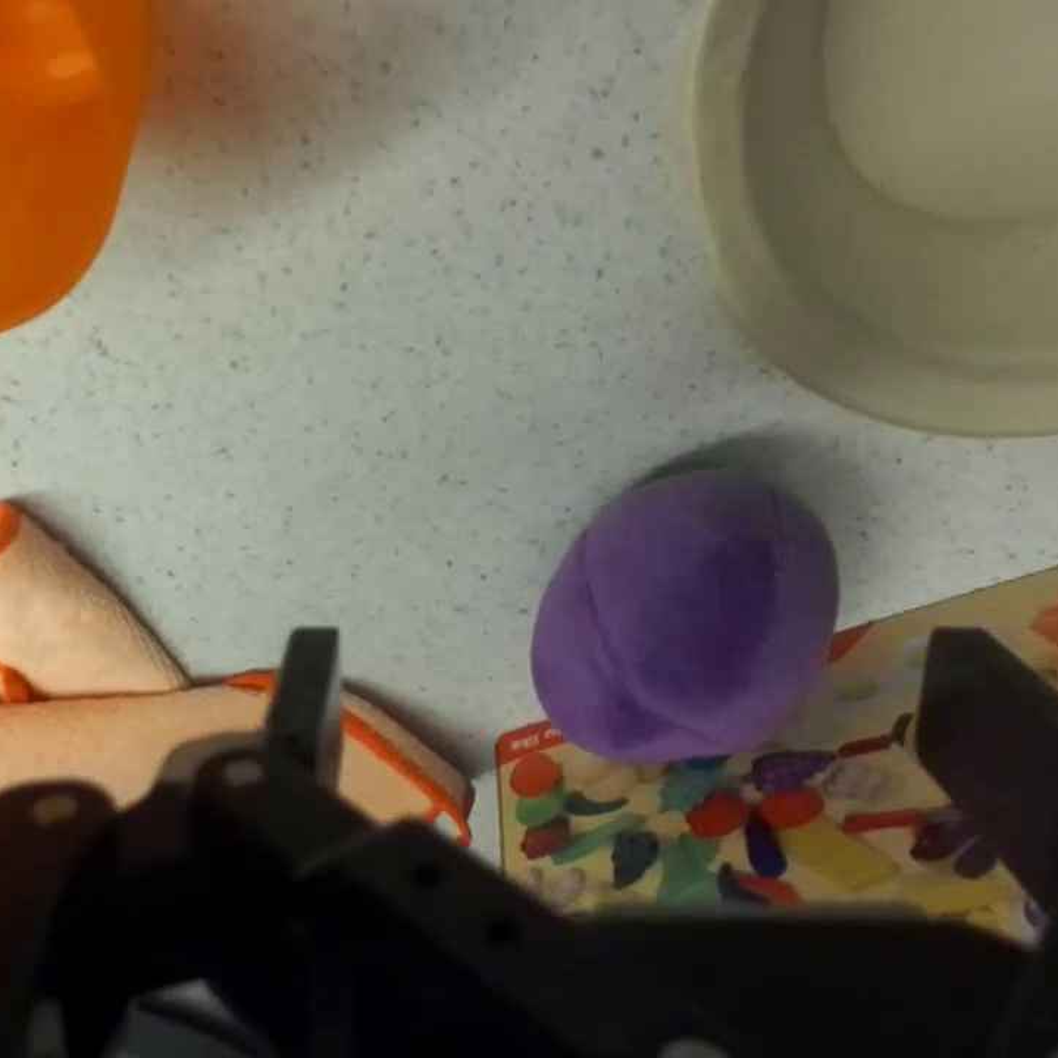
Prompt: Checking: how far is the purple plush toy from my camera right now (cm)?
Response: 24.7cm

Prompt: will need to grip the purple plush toy, how wide is it
In cm, please.
Response: 6.8cm

Prompt: Estimate the real-world distance between the purple plush toy at (694, 589) and the beige bowl at (1027, 181). In cm, please.
Response: 11.4cm

